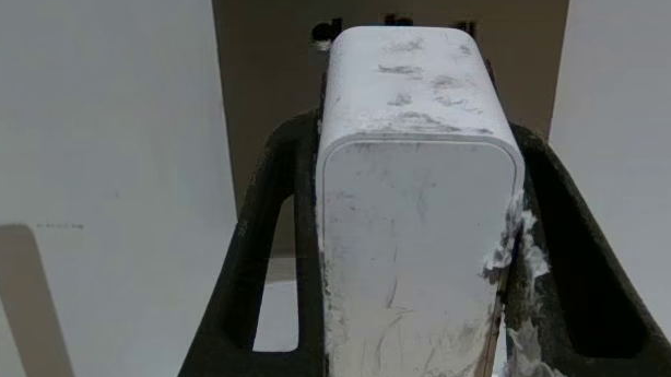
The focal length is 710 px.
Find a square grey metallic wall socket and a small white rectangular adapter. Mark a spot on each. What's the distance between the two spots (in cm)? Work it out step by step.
Square grey metallic wall socket: pixel (268, 52), depth ≈ 16.2 cm
Small white rectangular adapter: pixel (412, 248), depth ≈ 8.8 cm
Gap across the image ≈ 4.5 cm
Depth gap = 16.2 - 8.8 = 7.4 cm
Distance = √(gap across the image² + depth gap²) = √(4.5² + 7.4²) = 8.7 cm
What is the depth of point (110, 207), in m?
0.20
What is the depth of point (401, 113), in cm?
8.5
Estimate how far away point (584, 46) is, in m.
0.18
